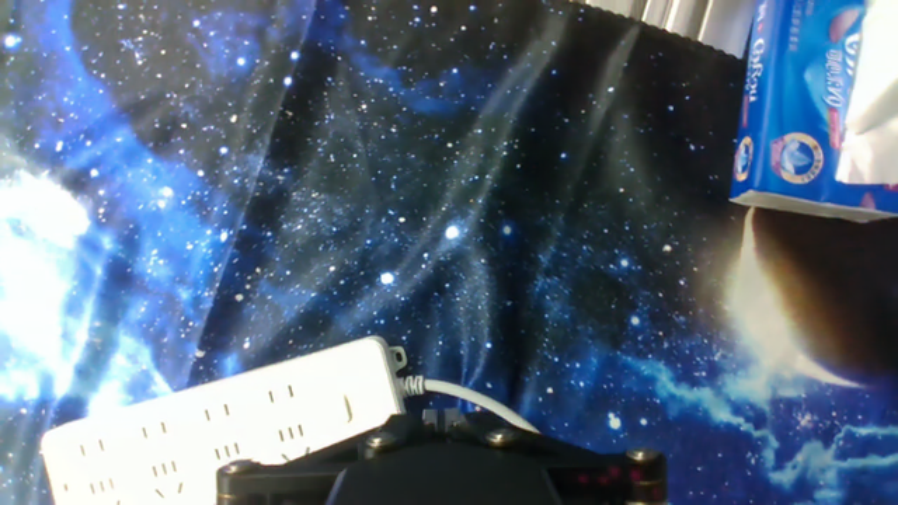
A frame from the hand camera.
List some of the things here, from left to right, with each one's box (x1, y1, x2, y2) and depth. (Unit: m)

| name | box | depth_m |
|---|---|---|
| white power strip | [41, 337, 407, 505] | 0.403 |
| blue tissue box | [731, 0, 898, 222] | 0.384 |

